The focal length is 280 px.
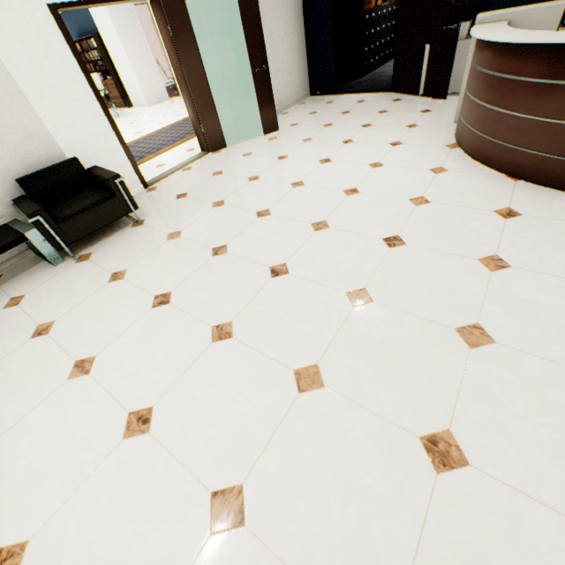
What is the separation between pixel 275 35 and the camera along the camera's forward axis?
5.75 m

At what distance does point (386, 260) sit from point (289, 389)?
1346 millimetres

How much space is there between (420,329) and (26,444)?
8.40ft

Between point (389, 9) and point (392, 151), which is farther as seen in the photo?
point (389, 9)

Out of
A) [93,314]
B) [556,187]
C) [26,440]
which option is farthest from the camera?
[556,187]

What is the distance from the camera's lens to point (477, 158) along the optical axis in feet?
10.9

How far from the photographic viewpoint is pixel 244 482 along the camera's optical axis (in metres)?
1.40

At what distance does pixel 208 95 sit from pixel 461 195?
165 inches

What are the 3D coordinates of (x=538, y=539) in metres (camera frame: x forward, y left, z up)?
(1.09, -0.99, -1.00)

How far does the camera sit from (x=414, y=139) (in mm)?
4117

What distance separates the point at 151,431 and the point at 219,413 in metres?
0.41

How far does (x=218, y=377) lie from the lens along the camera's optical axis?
6.04 ft

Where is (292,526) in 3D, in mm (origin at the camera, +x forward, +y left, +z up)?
(1245, -45, -1076)

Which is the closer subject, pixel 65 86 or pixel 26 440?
pixel 26 440

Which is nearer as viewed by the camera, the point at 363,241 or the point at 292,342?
the point at 292,342

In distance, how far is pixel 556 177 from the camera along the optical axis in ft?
8.63

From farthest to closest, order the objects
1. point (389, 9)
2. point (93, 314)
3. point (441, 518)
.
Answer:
point (389, 9)
point (93, 314)
point (441, 518)

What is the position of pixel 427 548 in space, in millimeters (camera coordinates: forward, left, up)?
(1127, -579, -1062)

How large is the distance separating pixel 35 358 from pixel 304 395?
84.9 inches

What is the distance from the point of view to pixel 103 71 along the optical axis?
10523 mm

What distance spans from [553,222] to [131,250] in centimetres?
405

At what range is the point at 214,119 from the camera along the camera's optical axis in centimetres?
495

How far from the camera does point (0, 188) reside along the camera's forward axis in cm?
317
